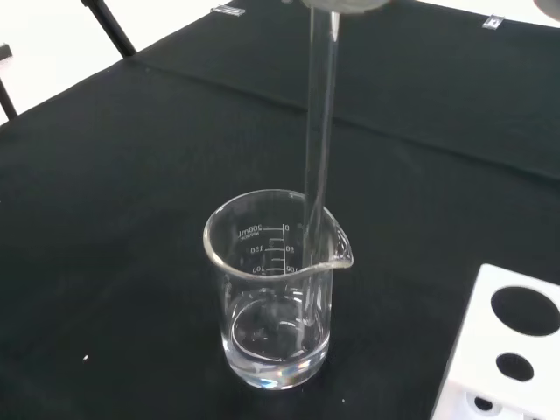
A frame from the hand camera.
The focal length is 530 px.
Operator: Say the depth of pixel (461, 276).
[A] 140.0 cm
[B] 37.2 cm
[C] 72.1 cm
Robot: [B]
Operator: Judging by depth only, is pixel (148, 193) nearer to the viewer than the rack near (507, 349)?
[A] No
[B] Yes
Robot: [A]
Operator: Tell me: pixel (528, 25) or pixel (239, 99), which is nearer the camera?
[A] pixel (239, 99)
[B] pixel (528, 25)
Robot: [A]
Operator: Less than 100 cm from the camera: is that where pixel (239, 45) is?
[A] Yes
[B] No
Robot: [A]
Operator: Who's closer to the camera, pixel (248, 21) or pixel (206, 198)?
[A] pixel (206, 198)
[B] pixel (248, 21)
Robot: [A]
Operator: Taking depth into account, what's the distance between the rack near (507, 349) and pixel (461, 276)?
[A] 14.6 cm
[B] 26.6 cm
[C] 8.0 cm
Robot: [A]
